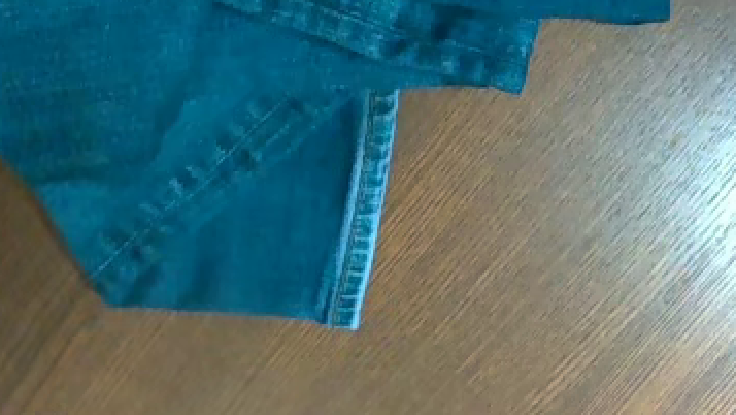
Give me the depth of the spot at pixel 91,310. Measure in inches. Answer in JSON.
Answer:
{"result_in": 12.0}
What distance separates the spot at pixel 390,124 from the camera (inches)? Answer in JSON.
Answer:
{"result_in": 11.0}
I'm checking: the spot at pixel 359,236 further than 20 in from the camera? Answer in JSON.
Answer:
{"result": false}
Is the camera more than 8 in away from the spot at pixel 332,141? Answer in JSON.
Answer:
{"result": true}
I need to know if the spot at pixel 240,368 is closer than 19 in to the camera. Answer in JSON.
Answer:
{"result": true}
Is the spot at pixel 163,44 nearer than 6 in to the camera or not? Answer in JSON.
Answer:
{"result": false}
